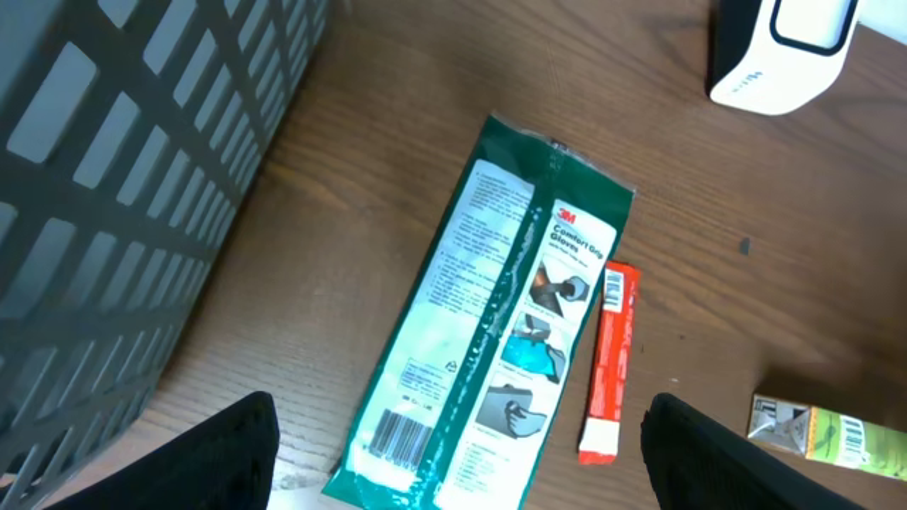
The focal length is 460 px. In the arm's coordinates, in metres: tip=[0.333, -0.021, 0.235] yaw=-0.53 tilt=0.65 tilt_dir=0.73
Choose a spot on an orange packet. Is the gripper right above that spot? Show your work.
Orange packet: pixel (621, 275)
Going straight down, the gripper lands at: (378, 352)
Gap right in the image ≈ 0.191 m
Gap up in the image ≈ 0.062 m
Image right, in the arm's axes = (cos(yaw), sin(yaw)) = (cos(-0.53), sin(-0.53)) = (0.863, -0.506)
Image up, in the arm's axes = (-sin(yaw), cos(yaw)) = (0.506, 0.863)
Move = gap right · image right + gap up · image up = 0.191 · (0.863, -0.506) + 0.062 · (0.506, 0.863) = (0.196, -0.043) m
Target = tip + move = (0.333, -0.021) + (0.196, -0.043) = (0.529, -0.064) m
Distance to move = √(0.196² + (-0.043)²) = 0.201 m
Lined up (within 0.02 m)? 0.201 ≥ 0.02, so no
